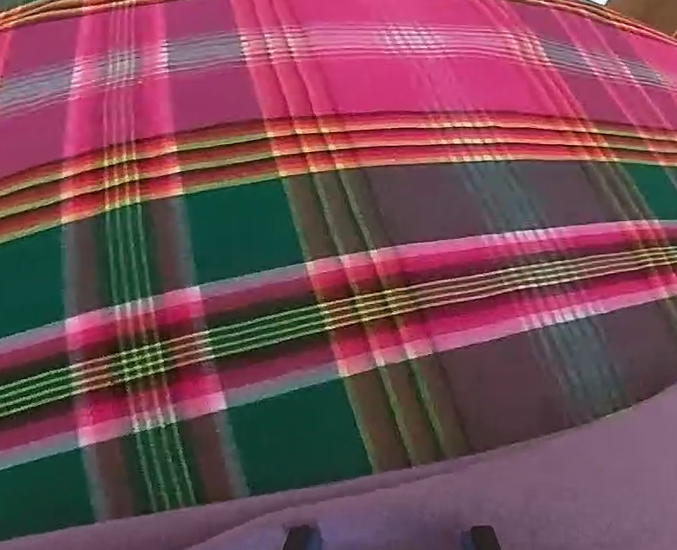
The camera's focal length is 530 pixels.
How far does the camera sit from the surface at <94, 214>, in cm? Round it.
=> 17 cm
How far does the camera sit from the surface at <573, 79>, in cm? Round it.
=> 27 cm
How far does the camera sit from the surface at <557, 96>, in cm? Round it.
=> 26 cm
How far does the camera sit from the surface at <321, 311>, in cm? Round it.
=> 16 cm
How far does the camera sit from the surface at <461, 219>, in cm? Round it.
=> 19 cm
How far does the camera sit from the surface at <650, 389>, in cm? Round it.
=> 17 cm
